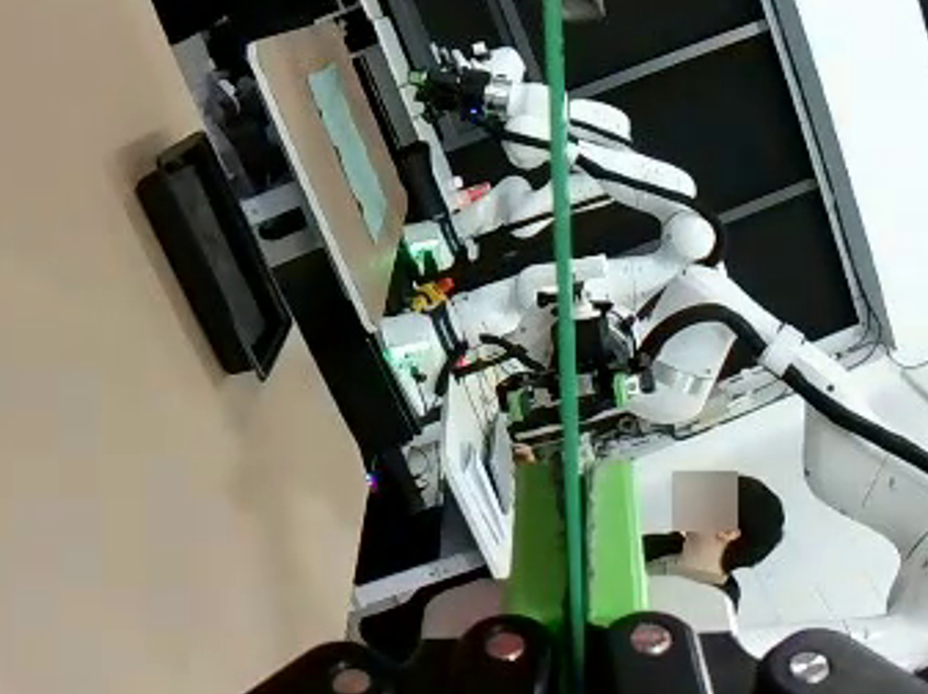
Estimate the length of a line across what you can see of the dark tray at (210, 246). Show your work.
Physical size ≈ 18.6 cm
Edge pixels: (165, 151), (269, 370)
Size in the image = sqrt((269 - 165)^2 + (370 - 151)^2) = 242 px
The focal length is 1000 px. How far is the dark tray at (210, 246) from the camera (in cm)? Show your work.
Distance from the camera = focal length * physical size / size in the image = 1000 * 18.6 / 242 = 76.9 cm
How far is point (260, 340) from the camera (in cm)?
78.1
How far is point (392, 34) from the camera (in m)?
4.226
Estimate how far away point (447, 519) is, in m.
2.316
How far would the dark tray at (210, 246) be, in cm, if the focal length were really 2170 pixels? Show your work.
Distance from the camera = focal length * physical size / size in the image = 2170 * 18.6 / 242 = 166.8 cm
